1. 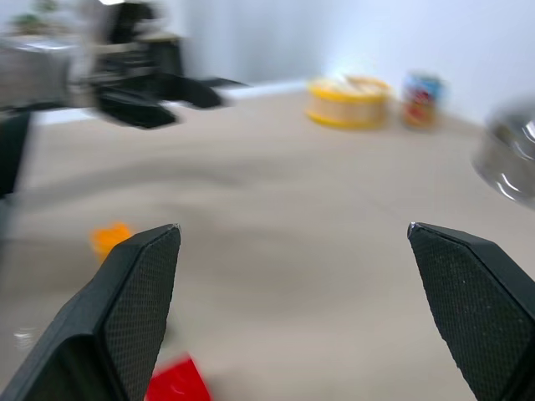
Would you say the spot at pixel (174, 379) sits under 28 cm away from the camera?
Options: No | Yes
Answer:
Yes
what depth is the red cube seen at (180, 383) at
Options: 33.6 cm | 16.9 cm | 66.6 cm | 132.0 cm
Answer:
16.9 cm
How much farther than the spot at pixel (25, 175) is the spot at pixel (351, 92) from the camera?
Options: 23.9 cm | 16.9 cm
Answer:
16.9 cm
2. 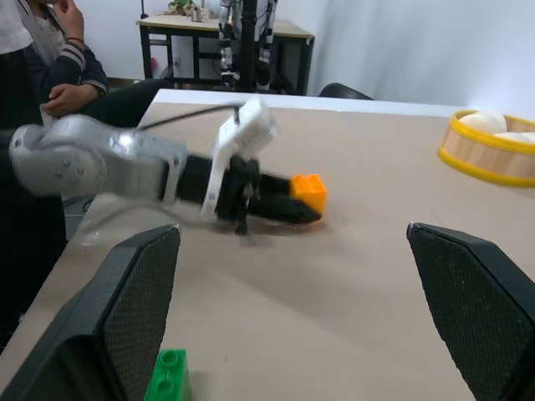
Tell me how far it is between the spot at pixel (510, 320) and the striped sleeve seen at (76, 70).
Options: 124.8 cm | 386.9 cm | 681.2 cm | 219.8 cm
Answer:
124.8 cm
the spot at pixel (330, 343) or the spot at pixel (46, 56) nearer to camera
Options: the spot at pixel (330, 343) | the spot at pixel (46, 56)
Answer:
the spot at pixel (330, 343)
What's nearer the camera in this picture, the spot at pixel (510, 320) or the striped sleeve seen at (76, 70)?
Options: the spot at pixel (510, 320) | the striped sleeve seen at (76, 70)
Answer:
the spot at pixel (510, 320)
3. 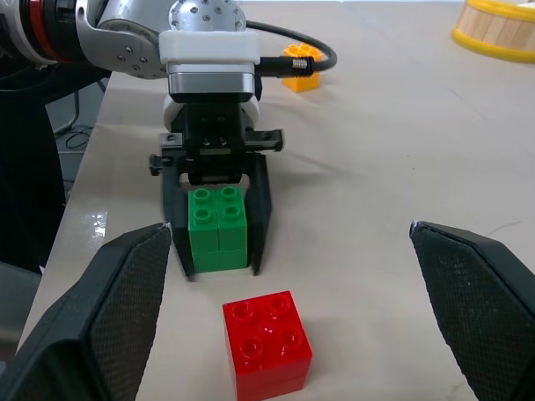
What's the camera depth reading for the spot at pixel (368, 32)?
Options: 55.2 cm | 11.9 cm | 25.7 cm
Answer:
55.2 cm
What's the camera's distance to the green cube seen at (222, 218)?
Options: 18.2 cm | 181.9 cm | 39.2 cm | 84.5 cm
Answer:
18.2 cm
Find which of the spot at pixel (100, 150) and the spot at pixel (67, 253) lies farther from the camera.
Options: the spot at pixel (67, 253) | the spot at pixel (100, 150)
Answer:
the spot at pixel (100, 150)
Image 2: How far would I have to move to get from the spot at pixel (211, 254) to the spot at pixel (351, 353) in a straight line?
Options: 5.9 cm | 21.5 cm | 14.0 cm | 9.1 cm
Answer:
14.0 cm
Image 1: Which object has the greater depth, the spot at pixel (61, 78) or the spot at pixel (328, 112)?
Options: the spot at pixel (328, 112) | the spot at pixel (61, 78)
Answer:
the spot at pixel (328, 112)
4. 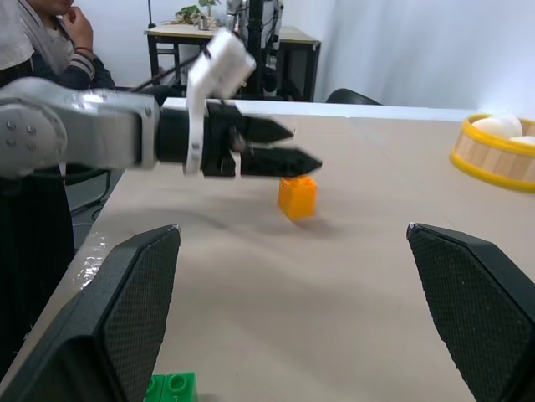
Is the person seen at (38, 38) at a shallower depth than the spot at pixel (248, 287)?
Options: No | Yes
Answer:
No
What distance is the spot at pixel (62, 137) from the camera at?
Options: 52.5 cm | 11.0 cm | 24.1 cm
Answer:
24.1 cm
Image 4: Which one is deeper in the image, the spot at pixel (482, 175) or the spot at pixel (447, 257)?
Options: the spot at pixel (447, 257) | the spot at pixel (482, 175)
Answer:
the spot at pixel (482, 175)
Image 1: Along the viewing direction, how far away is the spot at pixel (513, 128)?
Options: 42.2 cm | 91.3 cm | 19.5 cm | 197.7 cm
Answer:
42.2 cm
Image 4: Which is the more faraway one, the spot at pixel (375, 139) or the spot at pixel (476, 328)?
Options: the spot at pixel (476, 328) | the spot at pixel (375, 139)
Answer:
the spot at pixel (375, 139)
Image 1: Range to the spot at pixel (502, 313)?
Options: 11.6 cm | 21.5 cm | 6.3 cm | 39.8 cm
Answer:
6.3 cm
